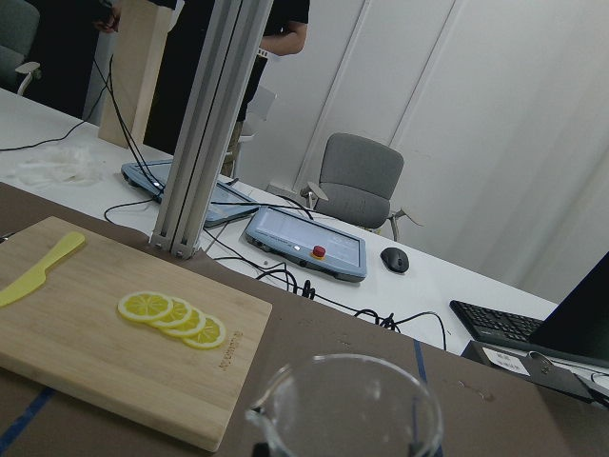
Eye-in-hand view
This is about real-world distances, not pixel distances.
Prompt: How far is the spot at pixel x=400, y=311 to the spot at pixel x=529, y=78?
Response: Approx. 190 centimeters.

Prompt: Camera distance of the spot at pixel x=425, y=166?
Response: Approx. 252 centimeters.

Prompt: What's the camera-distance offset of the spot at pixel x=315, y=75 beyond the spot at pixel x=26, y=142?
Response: Approx. 132 centimeters.

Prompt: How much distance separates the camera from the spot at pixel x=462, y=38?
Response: Approx. 225 centimeters.

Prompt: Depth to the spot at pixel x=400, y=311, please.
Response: Approx. 98 centimeters.

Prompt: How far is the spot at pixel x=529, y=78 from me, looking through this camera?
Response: Approx. 230 centimeters.

